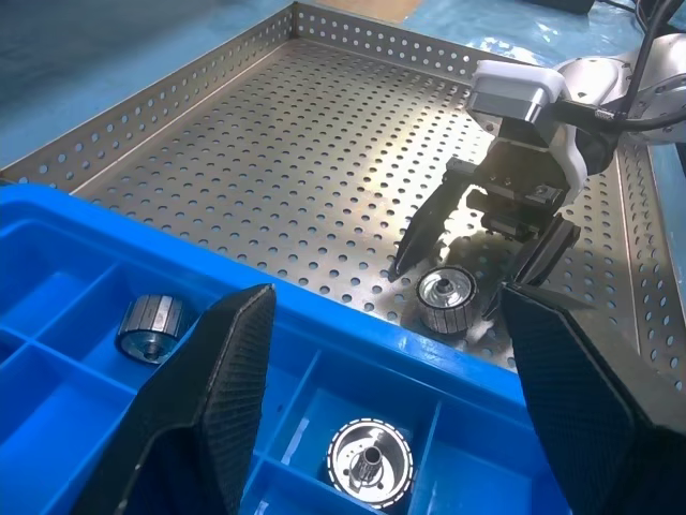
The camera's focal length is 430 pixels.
Of the pair the spot at pixel (344, 196) and the spot at pixel (68, 458), the one farther out is the spot at pixel (344, 196).
Looking at the spot at pixel (659, 326) and the spot at pixel (160, 374), the camera sits closer to the spot at pixel (160, 374).
In the real scene, the spot at pixel (53, 75) and the spot at pixel (68, 458) are separated by 39.5 cm, point to point.
Of the spot at pixel (270, 216) and the spot at pixel (366, 140), the shallower in depth is the spot at pixel (270, 216).
